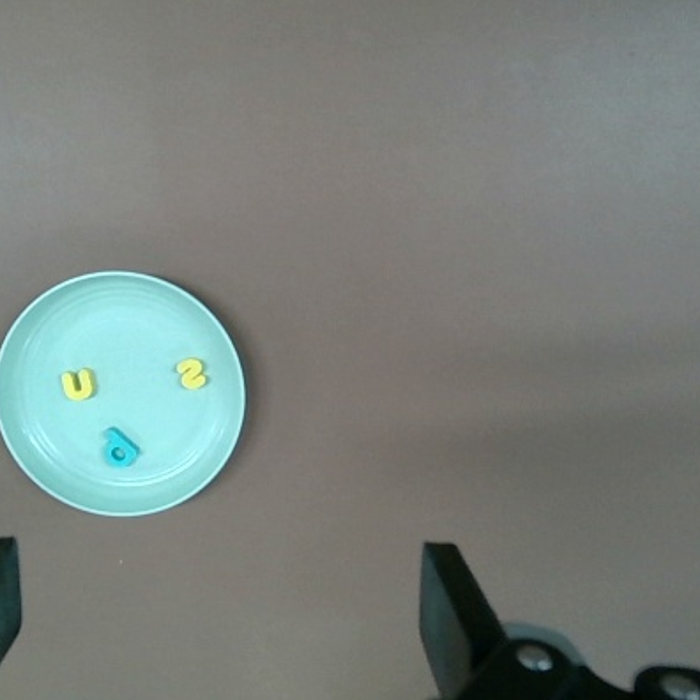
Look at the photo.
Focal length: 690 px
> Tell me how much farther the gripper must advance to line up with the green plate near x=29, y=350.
0.386 meters
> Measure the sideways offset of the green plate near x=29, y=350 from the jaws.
Left 0.180 meters
